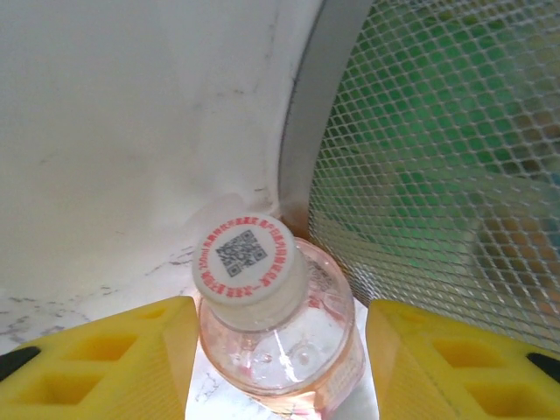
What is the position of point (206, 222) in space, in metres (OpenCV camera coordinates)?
(-0.025, 0.005, 0.119)

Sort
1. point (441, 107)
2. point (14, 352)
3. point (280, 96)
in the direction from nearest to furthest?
point (14, 352) < point (441, 107) < point (280, 96)

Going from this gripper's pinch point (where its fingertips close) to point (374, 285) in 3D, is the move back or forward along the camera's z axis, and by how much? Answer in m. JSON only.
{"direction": "forward", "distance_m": 0.027}

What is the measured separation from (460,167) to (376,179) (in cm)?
2.4

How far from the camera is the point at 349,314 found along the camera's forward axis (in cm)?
11.7

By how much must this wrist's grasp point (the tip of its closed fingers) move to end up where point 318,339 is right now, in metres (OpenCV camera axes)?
(0.011, 0.011, 0.012)

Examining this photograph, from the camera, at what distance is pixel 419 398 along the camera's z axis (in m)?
0.061

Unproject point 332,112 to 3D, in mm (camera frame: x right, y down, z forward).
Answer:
(17, -30, 108)

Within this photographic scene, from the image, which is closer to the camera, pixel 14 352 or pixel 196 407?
pixel 14 352

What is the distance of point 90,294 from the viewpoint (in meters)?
0.098

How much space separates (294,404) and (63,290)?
8.4 centimetres

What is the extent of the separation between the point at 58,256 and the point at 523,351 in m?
0.105

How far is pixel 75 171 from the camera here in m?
0.077

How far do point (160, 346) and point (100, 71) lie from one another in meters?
0.058

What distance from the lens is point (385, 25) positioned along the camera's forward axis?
94 mm

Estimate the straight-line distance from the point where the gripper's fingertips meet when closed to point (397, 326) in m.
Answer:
0.033

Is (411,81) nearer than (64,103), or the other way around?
(64,103)

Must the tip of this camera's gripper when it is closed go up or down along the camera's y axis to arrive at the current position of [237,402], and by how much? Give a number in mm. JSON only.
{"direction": "down", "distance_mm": 107}

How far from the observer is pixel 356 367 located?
136 millimetres

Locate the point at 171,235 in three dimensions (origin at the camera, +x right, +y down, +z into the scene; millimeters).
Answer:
(-35, 9, 110)

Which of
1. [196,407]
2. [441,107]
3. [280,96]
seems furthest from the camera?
[196,407]

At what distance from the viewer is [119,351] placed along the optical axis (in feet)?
0.238

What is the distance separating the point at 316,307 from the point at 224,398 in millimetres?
148

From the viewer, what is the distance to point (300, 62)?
11.2 cm

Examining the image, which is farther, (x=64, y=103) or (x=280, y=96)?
(x=280, y=96)

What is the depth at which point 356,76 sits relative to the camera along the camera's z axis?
0.100m

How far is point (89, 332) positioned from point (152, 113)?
2.04 inches
